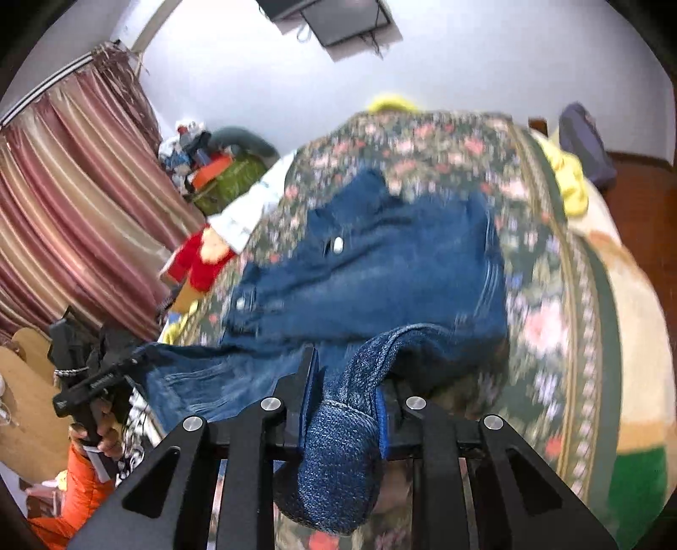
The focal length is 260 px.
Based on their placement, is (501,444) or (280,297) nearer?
(501,444)

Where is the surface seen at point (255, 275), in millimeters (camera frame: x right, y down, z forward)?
(-171, -20, 500)

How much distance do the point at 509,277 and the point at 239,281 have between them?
20.34 inches

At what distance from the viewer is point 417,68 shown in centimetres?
97.3

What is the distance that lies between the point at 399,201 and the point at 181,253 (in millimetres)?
706

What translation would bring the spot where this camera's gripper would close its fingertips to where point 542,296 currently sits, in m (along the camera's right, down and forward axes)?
(0.212, -0.024, 0.085)

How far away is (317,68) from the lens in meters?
1.102

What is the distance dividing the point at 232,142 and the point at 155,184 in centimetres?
66.7

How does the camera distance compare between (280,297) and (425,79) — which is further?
(425,79)

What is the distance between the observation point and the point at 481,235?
0.266 metres

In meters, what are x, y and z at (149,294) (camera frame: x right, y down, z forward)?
(-1.327, 0.061, 1.441)

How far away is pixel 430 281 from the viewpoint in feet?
0.890

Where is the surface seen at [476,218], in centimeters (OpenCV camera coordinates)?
(16.5, -8.1, 27.8)

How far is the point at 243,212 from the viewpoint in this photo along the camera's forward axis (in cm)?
77.7

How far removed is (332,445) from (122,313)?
1.870 meters

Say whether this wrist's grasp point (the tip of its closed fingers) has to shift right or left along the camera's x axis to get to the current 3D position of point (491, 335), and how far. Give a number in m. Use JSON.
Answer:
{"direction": "right", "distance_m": 0.136}

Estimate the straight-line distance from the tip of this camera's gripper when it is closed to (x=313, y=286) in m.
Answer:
0.297

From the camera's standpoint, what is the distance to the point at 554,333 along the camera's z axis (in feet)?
0.615

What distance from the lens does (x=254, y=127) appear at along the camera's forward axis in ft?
4.965

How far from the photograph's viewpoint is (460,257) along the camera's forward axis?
0.268m

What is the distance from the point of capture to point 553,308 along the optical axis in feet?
0.655

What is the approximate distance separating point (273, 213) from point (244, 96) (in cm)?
131.1

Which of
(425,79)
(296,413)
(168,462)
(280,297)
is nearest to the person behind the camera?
(168,462)

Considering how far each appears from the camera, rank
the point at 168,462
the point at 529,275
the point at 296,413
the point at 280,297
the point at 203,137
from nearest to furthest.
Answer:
the point at 168,462 < the point at 296,413 < the point at 529,275 < the point at 280,297 < the point at 203,137

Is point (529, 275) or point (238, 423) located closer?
point (238, 423)

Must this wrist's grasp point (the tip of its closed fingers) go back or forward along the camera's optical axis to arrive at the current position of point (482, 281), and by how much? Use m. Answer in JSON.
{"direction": "forward", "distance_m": 0.109}

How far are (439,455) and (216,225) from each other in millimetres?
848
